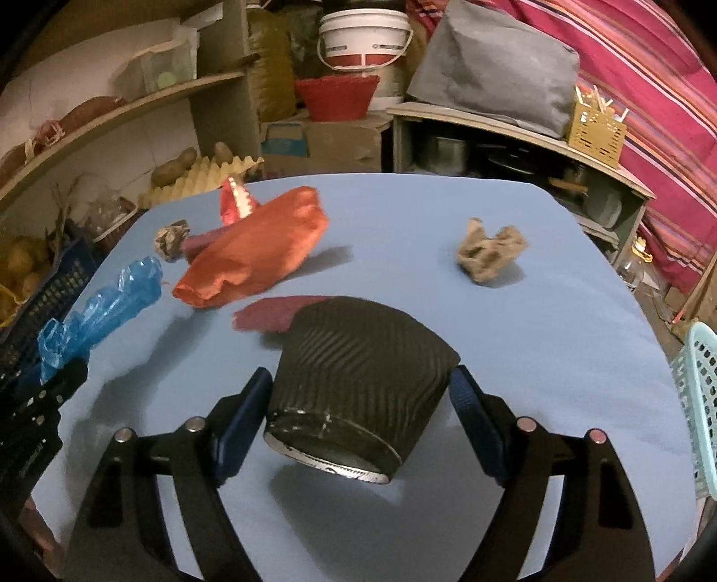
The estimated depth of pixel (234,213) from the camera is 259 mm.
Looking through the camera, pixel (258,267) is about 214 mm away.
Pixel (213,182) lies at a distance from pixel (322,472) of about 659 mm.
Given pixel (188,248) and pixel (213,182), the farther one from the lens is pixel (213,182).
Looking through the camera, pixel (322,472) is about 129 mm away.
